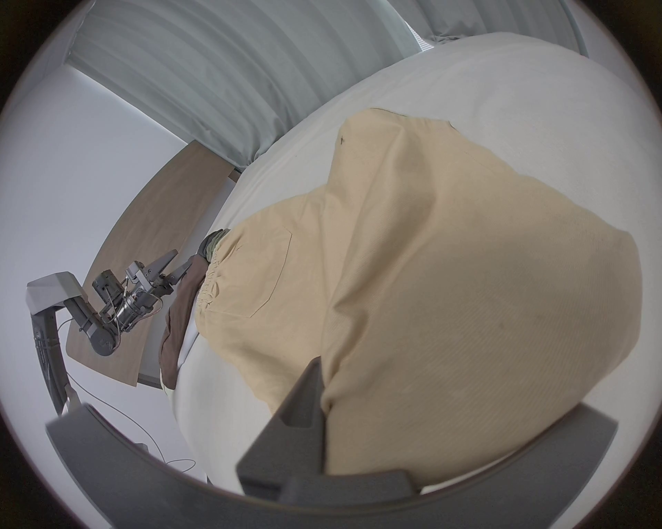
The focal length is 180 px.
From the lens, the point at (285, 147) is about 65.5 centimeters away.
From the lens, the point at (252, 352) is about 14.1 centimeters away.
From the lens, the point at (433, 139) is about 12.3 centimeters away.
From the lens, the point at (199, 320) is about 22.7 centimeters away.
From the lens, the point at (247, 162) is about 115.1 centimeters away.
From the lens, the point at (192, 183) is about 89.8 centimeters away.
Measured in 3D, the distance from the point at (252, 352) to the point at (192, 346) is 35.9 centimeters.
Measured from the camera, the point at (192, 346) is 34.6 centimeters away.
